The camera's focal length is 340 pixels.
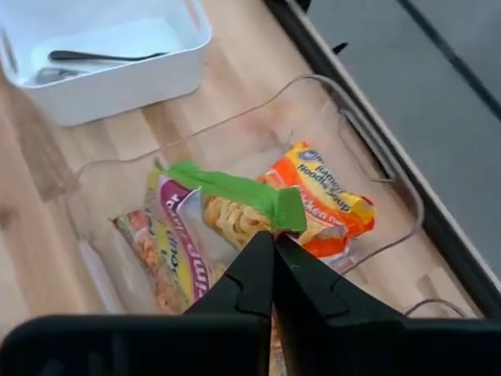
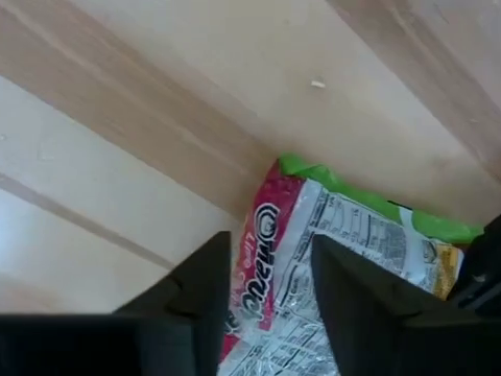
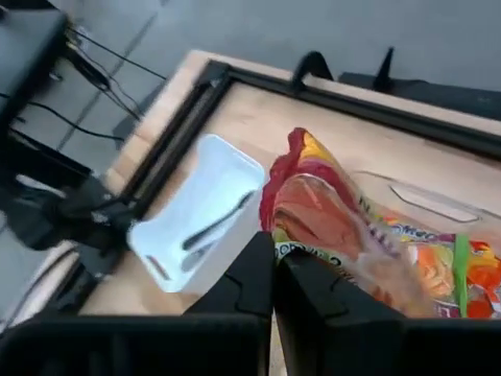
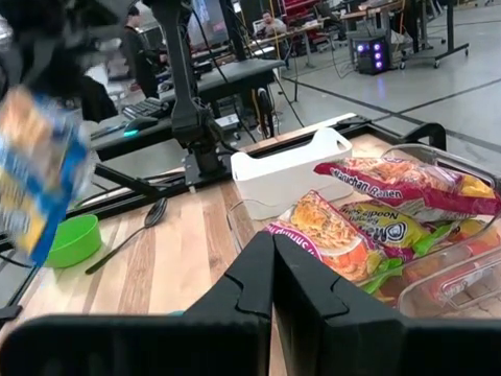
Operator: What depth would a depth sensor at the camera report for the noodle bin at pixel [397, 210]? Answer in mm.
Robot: Roughly 305 millimetres.
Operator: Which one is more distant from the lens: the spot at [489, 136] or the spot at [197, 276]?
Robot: The spot at [489, 136].
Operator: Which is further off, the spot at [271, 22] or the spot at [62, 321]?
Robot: The spot at [271, 22].
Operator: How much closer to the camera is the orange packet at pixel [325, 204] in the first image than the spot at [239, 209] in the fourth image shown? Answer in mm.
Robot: 291 millimetres.
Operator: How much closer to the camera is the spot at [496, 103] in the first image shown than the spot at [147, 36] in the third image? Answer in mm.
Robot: 892 millimetres.
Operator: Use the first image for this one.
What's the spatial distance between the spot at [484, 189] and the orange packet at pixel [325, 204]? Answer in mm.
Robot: Roughly 1569 millimetres.
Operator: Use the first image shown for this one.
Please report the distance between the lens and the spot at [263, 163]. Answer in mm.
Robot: Roughly 397 millimetres.
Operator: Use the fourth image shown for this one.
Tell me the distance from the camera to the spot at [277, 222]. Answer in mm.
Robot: Roughly 367 millimetres.
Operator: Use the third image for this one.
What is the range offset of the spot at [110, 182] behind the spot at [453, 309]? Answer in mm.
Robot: Roughly 424 millimetres.
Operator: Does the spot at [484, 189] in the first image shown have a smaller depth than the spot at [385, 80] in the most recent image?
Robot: Yep.
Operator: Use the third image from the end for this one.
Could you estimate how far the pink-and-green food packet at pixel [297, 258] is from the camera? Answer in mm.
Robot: Roughly 130 millimetres.
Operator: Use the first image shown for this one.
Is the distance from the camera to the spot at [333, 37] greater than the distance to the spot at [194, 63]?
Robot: Yep.
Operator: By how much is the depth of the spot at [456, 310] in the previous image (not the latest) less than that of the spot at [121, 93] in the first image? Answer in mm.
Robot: 85 millimetres.
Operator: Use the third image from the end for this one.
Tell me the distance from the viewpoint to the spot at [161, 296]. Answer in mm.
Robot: Roughly 64 millimetres.
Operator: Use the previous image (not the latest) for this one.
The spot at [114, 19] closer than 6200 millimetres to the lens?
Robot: Yep.
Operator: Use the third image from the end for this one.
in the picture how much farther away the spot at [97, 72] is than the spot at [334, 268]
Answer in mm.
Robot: Roughly 37 millimetres.
